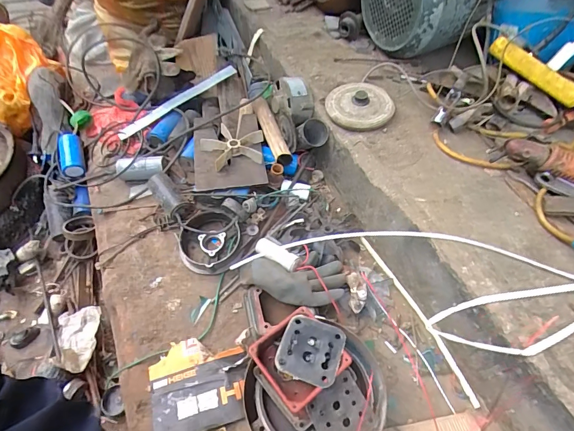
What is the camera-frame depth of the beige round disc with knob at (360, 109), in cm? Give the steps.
Edge pixels: (324, 106), (395, 106)
Actual size across the line of sight ~ 14.9 cm
Size in pixels = 395 - 324 = 71 px
Focal length ~ 360 px
Distance from the camera = focal length * actual size / size in pixels = 360 * 14.9 / 71 = 75.5 cm
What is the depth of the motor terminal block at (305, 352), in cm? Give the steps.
Edge pixels: (318, 318), (301, 381)
Actual size across the line of sight ~ 9.0 cm
Size in pixels = sqrt((318 - 301)**2 + (381 - 318)**2) = 65 px
Distance from the camera = focal length * actual size / size in pixels = 360 * 9.0 / 65 = 49.8 cm
